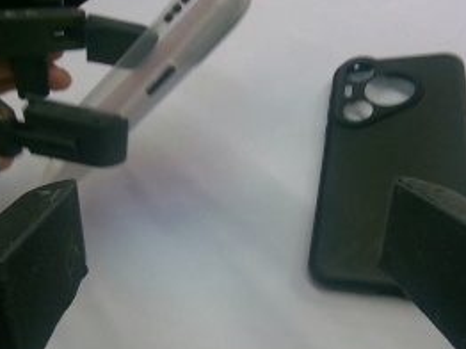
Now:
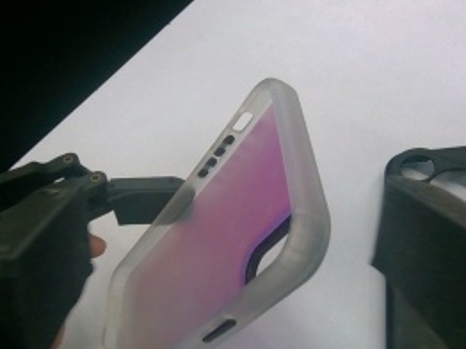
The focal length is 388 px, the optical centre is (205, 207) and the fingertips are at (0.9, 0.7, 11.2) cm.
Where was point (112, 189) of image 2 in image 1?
[89, 20]
